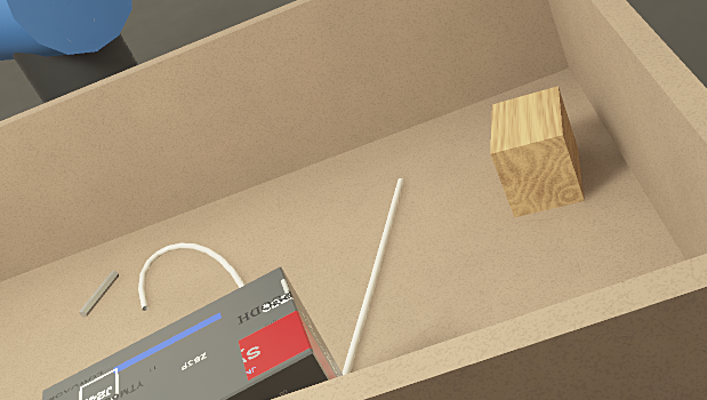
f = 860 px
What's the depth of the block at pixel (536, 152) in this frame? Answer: In camera coordinates, the block at pixel (536, 152) has a depth of 46.6 centimeters.
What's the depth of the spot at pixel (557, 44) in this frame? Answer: In camera coordinates, the spot at pixel (557, 44) has a depth of 60.3 centimeters.
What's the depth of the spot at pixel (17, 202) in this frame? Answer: In camera coordinates, the spot at pixel (17, 202) has a depth of 66.2 centimeters.
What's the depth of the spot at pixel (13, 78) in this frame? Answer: In camera coordinates, the spot at pixel (13, 78) has a depth of 126.3 centimeters.
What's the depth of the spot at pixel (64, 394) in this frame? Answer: In camera coordinates, the spot at pixel (64, 394) has a depth of 37.0 centimeters.
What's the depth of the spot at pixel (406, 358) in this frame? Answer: In camera coordinates, the spot at pixel (406, 358) has a depth of 25.5 centimeters.
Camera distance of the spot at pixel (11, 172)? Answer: From the look of it, the spot at pixel (11, 172) is 64.8 centimeters from the camera.
